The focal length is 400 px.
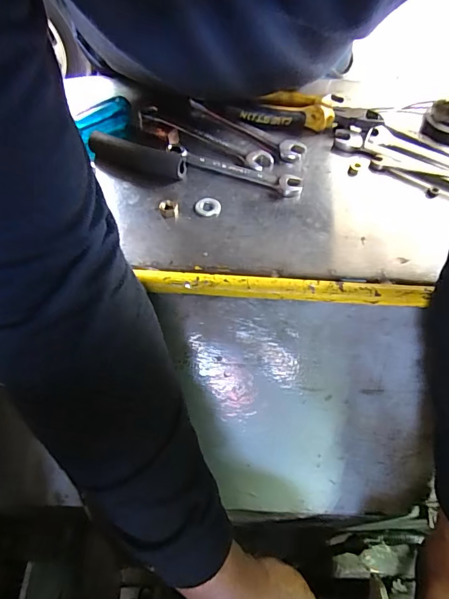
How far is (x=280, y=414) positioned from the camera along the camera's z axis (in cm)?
34.7

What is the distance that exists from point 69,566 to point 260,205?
417 millimetres

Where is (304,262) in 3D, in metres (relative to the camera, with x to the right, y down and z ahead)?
(0.063, -0.030, 0.318)

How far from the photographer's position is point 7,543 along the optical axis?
17.17 inches

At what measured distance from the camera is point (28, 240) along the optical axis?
194mm

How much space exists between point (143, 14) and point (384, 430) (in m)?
0.36

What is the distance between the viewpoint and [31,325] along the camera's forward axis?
0.698 ft

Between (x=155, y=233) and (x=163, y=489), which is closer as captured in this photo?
(x=163, y=489)

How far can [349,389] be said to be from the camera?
34.2 centimetres

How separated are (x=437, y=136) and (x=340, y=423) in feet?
1.00

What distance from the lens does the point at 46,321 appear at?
0.21 meters

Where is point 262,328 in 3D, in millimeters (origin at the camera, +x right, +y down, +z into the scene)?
(31, 24, 328)

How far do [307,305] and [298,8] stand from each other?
0.667 ft

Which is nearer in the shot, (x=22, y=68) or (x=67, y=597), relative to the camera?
(x=22, y=68)

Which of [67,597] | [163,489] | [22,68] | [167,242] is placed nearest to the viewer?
[22,68]

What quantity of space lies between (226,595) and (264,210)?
0.29 meters

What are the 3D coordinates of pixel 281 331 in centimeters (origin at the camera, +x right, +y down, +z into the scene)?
(4.7, 2.6, 32.9)

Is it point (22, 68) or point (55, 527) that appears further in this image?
point (55, 527)

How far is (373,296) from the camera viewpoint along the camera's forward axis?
29.9 centimetres

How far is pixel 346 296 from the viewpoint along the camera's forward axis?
298 millimetres

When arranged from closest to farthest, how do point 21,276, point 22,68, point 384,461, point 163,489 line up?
point 22,68 → point 21,276 → point 163,489 → point 384,461

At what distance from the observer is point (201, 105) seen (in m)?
0.42

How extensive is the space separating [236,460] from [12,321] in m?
0.23
